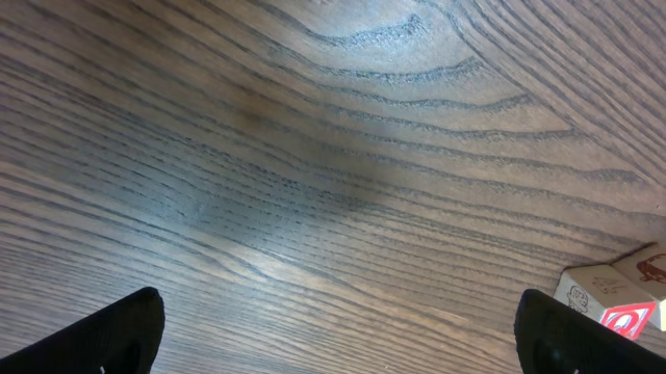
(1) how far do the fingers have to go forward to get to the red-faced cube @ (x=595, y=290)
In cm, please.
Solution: ~6.9 cm
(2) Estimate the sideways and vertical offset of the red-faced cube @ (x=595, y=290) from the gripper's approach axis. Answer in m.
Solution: 0.144 m to the right, then 0.059 m down
